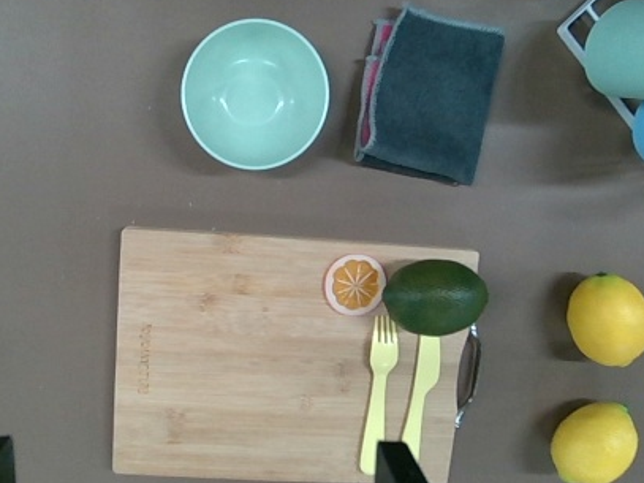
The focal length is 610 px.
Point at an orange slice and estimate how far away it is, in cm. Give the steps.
Location: (355, 277)
Edges: (354, 255), (354, 314)
Apparent size = 314 - 255 = 59 px
Real size ≈ 5.5 cm
Distance from the camera = focal length · real size / apparent size = 610 · 5.5 / 59 = 56.9 cm
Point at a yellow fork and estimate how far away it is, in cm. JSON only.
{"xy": [383, 360], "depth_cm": 57.0}
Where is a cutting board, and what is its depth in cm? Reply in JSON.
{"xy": [242, 379], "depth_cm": 57.6}
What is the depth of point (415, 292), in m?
0.52
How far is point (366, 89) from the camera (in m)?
0.54
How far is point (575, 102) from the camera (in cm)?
56.2
